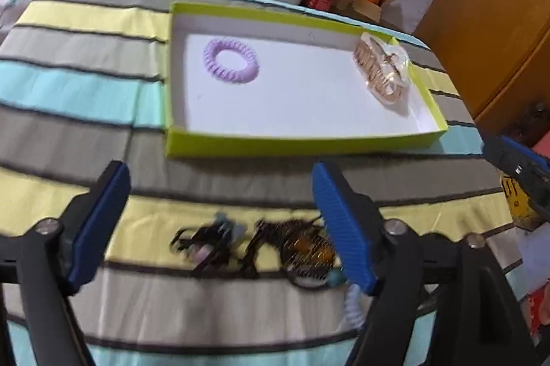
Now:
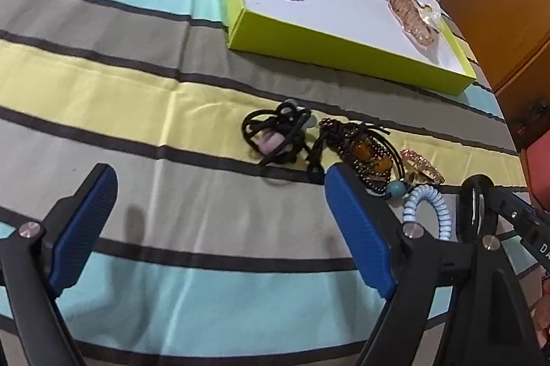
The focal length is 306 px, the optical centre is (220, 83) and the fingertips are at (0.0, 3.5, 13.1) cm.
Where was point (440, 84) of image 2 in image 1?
[405, 144]
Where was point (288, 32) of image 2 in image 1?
[221, 142]
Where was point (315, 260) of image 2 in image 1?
[248, 346]
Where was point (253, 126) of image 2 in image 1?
[182, 242]
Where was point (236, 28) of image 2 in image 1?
[171, 141]
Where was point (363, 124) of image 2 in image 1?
[302, 219]
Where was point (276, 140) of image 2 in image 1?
[205, 252]
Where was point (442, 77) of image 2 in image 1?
[405, 141]
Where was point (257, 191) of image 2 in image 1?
[191, 292]
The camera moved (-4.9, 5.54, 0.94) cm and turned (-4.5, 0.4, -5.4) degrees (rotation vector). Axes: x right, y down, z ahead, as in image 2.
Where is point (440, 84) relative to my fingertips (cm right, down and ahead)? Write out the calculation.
Same point in image 1: (405, 144)
Lens distortion: too large to triangulate
Depth: about 24.9 cm
Right of the camera: about 22.1 cm
Down from the camera: about 0.0 cm
Offset = (right, down, depth) - fingertips = (22.1, 0.0, 24.9) - (0.0, 3.5, 13.1) = (22.1, -3.5, 11.8) cm
Is that point where the fingertips would close? no
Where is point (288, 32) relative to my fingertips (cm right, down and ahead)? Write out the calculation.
Same point in image 1: (221, 142)
Lens distortion: small
Corrected for the turn = (221, 142) rotated by (4.5, -0.4, 5.4) degrees = (214, 117)
Shift in y = 117 - 32 = 85 px
Pixels from centre = 117 - 83 = 34 px
Depth = (focal length * move down - pixels from centre * move ahead) / shift = (306 * 5.54 - 34 * 0.94) / 85 = (1695.24 - 31.96) / 85 = 1663.28 / 85 = 19.6 cm
Right of the camera: about 4.5 cm
Down from the camera: about -3.4 cm
Offset = (right, down, depth) - fingertips = (4.5, -3.4, 19.6) - (0.0, 3.5, 13.1) = (4.5, -6.9, 6.5) cm
Is that point where the fingertips would close? no
